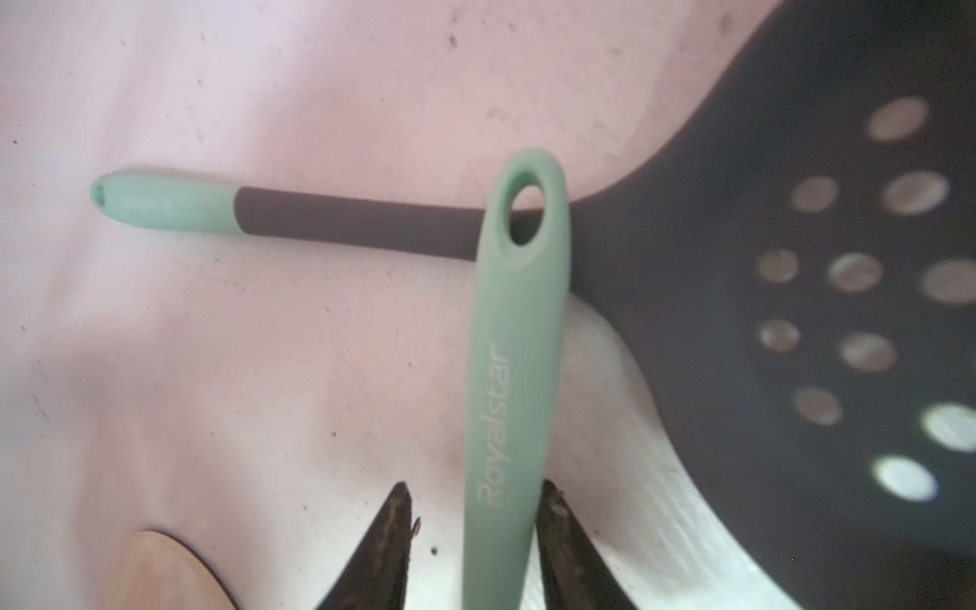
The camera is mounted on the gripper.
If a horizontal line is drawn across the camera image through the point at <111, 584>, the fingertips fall above it.
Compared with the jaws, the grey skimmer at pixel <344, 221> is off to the left.
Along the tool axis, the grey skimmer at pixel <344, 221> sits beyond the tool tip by 1.9 inches.
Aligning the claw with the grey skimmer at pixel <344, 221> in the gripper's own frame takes 1.7 inches left and 2.4 inches up.
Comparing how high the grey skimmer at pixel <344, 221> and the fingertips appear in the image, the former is higher.
